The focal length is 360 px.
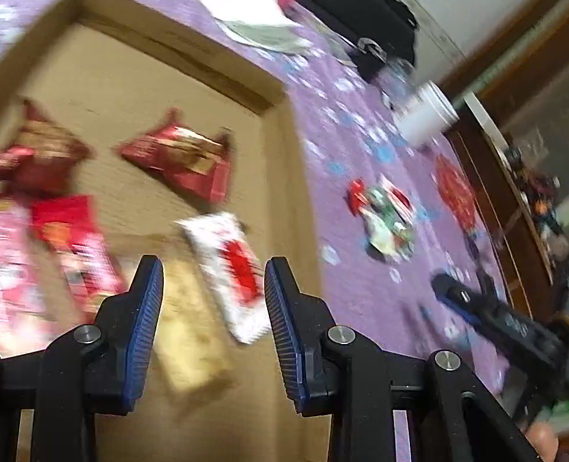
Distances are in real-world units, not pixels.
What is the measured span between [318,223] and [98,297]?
0.211 metres

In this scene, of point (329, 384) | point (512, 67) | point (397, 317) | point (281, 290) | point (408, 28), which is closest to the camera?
point (329, 384)

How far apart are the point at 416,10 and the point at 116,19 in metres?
1.907

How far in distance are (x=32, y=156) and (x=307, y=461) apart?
0.663ft

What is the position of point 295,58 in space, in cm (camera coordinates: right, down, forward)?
(2.2, -24.2, 47.3)

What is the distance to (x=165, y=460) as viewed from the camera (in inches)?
5.42

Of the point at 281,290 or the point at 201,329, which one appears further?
the point at 201,329

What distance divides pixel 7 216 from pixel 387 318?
30.5 cm

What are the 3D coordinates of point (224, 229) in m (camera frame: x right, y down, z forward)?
(-0.035, -0.001, 0.209)

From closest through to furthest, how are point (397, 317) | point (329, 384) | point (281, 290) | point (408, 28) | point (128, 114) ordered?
point (329, 384) < point (281, 290) < point (128, 114) < point (397, 317) < point (408, 28)

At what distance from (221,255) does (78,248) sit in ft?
0.261

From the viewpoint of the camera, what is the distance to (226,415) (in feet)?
0.560

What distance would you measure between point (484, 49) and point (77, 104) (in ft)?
6.420

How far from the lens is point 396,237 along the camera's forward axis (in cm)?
40.1

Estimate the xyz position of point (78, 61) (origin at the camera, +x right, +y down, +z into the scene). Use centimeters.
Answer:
(-14.2, -11.8, 20.3)

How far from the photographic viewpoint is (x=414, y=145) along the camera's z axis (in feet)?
2.104

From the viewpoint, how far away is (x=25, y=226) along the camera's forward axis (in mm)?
125

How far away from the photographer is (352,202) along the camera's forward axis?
1.183 feet

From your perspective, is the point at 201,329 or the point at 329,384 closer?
the point at 329,384

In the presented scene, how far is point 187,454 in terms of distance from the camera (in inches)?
5.76

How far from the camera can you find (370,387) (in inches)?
2.77

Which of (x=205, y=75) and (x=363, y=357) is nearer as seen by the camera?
(x=363, y=357)

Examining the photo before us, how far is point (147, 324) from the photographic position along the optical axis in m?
0.090
